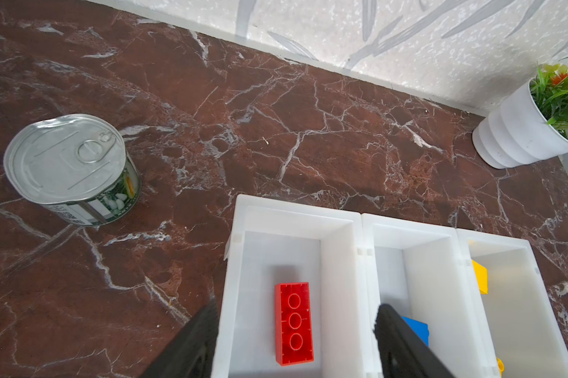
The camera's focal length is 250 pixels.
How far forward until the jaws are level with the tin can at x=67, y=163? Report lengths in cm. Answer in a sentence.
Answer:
For the fingertips to be even with the tin can at x=67, y=163, the arm must advance 12.0 cm.
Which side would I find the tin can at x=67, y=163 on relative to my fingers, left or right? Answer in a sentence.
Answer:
Aligning the TCP with the tin can at x=67, y=163 requires a shift to the left.
